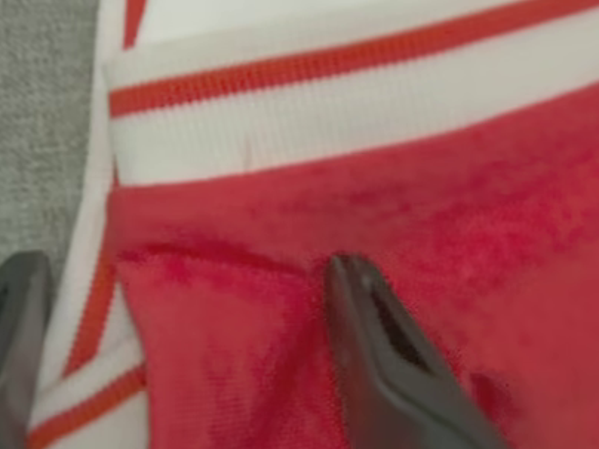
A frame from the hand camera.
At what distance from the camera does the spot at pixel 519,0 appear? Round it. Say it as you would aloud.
eleven centimetres

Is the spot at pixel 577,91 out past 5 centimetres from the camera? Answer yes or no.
yes

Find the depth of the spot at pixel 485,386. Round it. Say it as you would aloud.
nine centimetres

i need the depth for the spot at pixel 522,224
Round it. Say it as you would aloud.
ten centimetres

